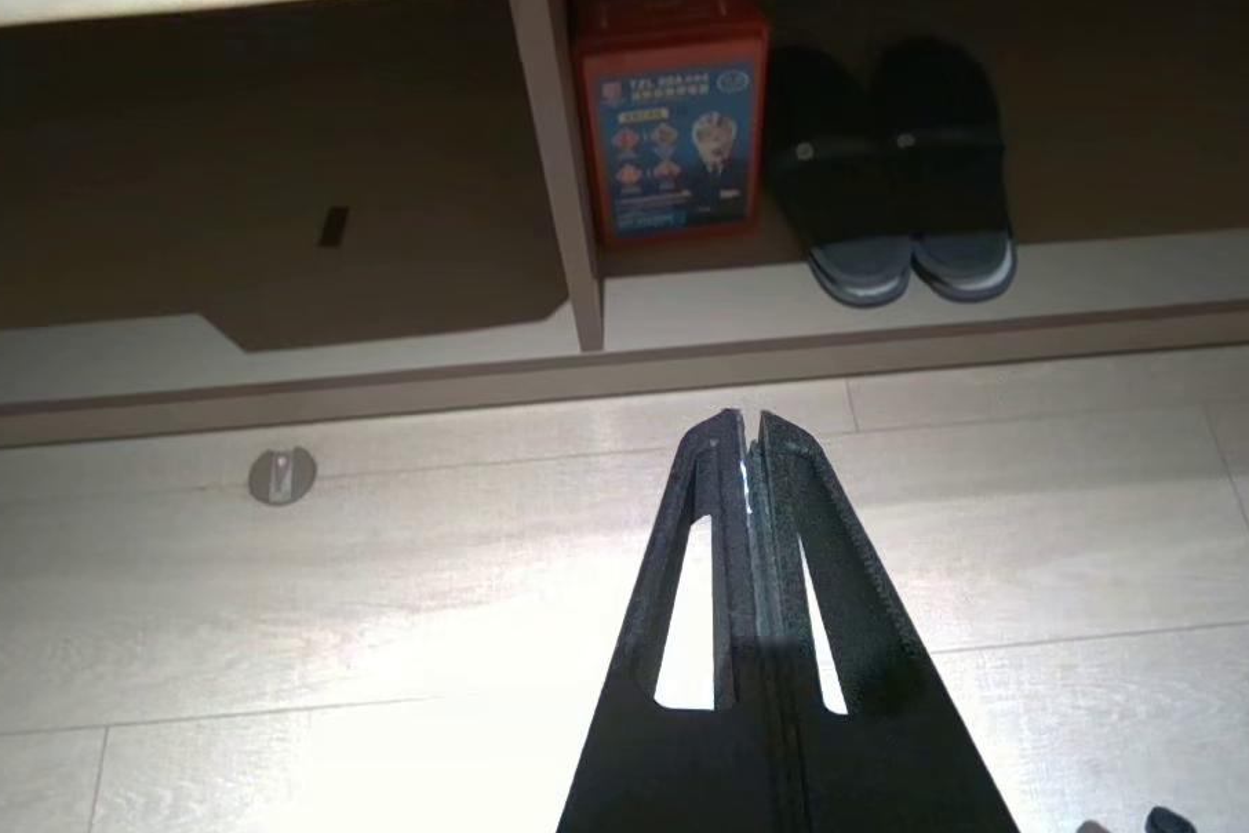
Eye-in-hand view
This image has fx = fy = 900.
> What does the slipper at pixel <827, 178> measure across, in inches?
3.8 in
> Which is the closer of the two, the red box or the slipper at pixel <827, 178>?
the red box
